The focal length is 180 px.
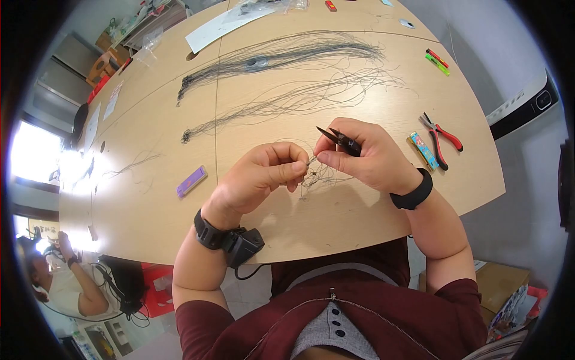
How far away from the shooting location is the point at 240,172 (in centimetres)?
19.3

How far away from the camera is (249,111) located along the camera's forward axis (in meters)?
0.323

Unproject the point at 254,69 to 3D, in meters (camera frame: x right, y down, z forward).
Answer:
(-0.084, -0.254, 0.338)

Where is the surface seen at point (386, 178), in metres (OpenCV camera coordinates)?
(0.098, -0.007, 0.174)

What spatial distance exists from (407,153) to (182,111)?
483 millimetres

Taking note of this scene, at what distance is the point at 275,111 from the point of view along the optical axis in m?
0.320

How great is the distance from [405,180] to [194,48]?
626 mm

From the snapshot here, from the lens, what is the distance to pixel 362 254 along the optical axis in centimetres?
38.8

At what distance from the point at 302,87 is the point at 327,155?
208mm

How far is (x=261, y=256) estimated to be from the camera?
284 mm

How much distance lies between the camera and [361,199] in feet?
0.931

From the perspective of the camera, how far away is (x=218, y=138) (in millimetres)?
322

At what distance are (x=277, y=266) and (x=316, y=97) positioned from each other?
1.443 feet

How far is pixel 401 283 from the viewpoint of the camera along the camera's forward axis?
38.6cm

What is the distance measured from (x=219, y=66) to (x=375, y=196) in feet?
1.461

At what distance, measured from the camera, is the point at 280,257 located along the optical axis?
0.283 meters

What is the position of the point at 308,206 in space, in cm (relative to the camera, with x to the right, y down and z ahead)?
(2.4, 3.3, 29.1)

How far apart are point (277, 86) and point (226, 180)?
0.234 meters
